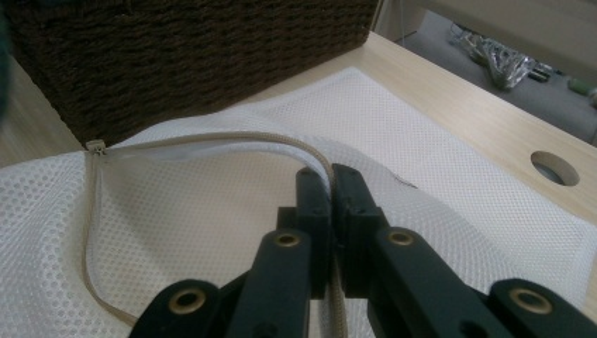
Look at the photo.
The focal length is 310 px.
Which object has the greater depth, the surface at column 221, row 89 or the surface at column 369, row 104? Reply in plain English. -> Seen from the camera, of the surface at column 221, row 89 and the surface at column 369, row 104 the further one is the surface at column 369, row 104.
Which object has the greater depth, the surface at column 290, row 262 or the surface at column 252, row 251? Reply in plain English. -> Seen from the camera, of the surface at column 290, row 262 and the surface at column 252, row 251 the further one is the surface at column 252, row 251.
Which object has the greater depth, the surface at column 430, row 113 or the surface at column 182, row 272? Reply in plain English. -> Seen from the camera, of the surface at column 430, row 113 and the surface at column 182, row 272 the further one is the surface at column 430, row 113.
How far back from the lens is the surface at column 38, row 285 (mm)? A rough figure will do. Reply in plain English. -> The distance from the camera to the surface at column 38, row 285 is 132 mm.
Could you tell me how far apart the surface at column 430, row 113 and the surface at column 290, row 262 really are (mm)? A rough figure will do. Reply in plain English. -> The estimated distance from the surface at column 290, row 262 to the surface at column 430, row 113 is 337 mm.
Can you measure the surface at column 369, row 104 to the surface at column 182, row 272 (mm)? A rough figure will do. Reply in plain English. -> The 3D distance between the surface at column 369, row 104 and the surface at column 182, row 272 comes to 255 mm.
